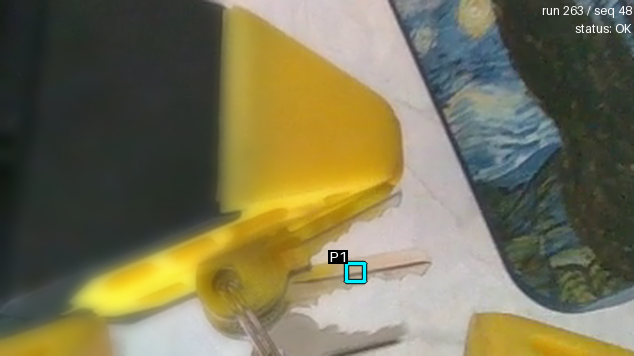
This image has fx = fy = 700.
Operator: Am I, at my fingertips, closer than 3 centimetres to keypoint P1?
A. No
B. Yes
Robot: A. No
